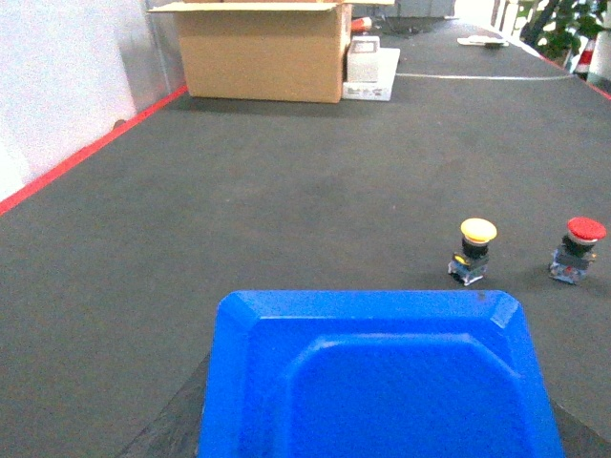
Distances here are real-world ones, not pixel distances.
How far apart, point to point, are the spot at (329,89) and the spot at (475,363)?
Around 43 in, point to point.
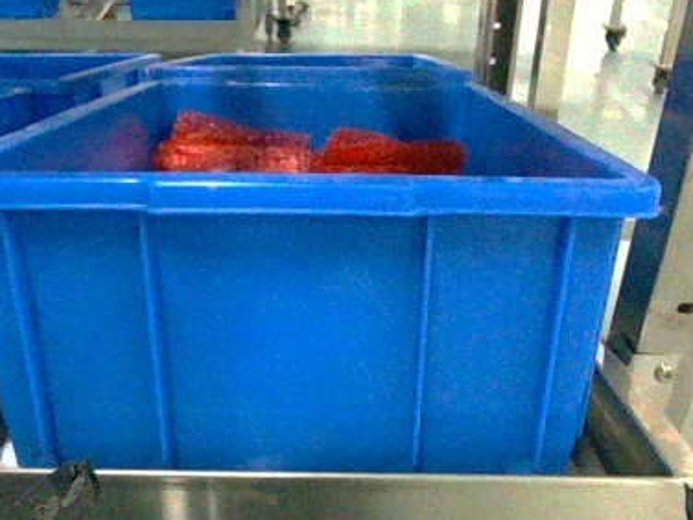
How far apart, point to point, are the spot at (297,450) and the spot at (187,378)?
Around 3 in, point to point.
